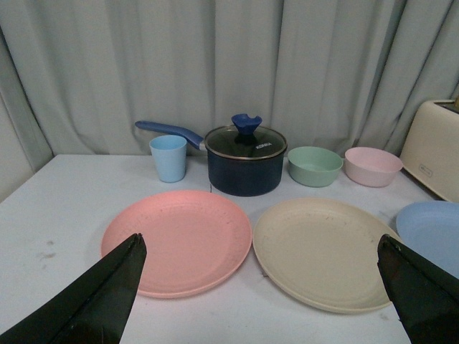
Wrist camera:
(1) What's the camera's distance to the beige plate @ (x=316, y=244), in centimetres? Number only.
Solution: 45.5
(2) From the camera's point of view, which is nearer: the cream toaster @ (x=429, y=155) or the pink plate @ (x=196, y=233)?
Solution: pink plate
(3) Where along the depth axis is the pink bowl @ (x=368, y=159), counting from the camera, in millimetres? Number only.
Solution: 680
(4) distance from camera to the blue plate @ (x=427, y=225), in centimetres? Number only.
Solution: 50.7
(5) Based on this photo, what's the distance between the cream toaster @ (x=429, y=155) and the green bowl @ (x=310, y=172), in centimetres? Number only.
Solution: 25.7
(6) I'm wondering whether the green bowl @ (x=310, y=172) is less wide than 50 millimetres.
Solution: no
